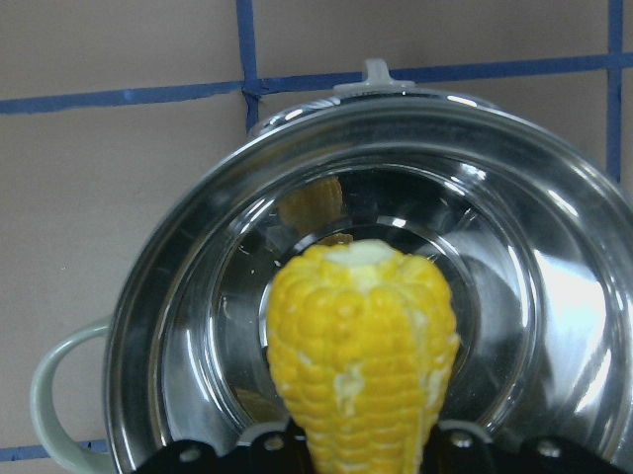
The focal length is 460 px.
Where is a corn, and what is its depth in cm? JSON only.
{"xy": [363, 341], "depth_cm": 10.1}
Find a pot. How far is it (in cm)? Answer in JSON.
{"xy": [557, 311], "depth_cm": 22.9}
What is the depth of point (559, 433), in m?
0.224
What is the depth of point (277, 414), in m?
0.253
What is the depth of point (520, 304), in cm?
25.1
